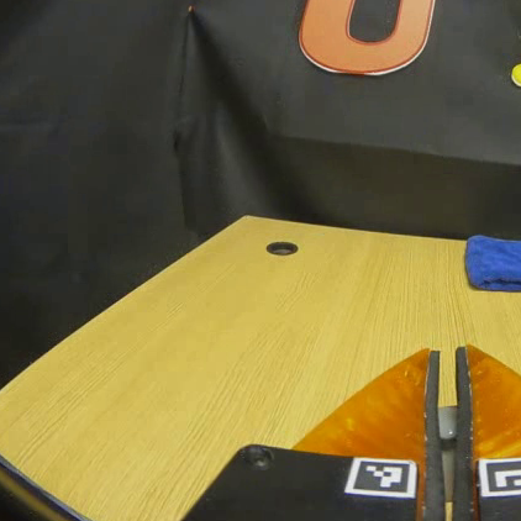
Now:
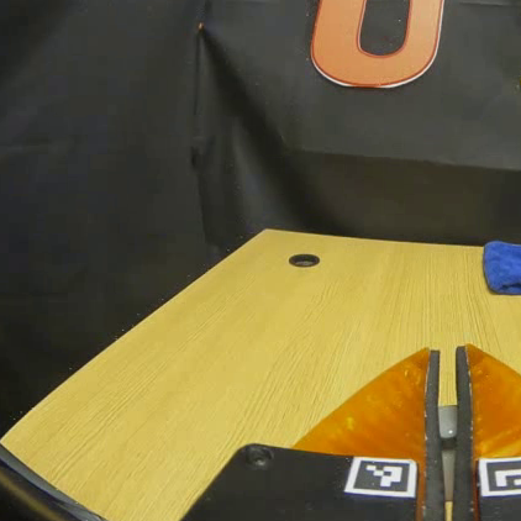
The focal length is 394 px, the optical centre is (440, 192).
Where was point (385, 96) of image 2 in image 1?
[373, 84]
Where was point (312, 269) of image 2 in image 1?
[290, 258]
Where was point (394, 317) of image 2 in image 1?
[369, 310]
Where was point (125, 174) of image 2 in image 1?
[107, 156]
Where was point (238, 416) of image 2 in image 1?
[203, 406]
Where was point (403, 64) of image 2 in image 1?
[391, 52]
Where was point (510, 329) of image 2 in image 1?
[490, 326]
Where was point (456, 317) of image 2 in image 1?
[434, 312]
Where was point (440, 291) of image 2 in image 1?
[419, 285]
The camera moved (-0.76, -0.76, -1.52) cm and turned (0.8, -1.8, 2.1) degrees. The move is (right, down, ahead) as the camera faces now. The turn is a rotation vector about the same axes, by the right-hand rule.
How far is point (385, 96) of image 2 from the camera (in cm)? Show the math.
Same point in image 1: (373, 84)
Lens distortion: too large to triangulate
Depth by eye ≈ 73.5 cm
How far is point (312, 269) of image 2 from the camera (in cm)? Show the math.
Same point in image 1: (290, 258)
Lens distortion: too large to triangulate
Depth by eye ≈ 60.2 cm
